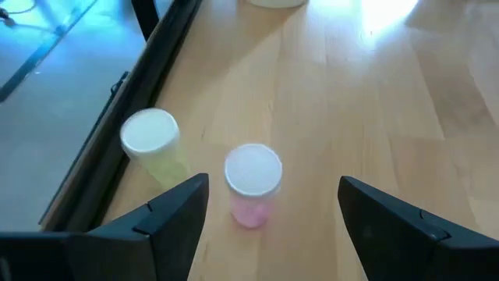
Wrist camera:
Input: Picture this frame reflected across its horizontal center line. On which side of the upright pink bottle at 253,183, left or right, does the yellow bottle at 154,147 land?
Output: left
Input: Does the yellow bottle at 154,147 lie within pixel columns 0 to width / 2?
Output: yes
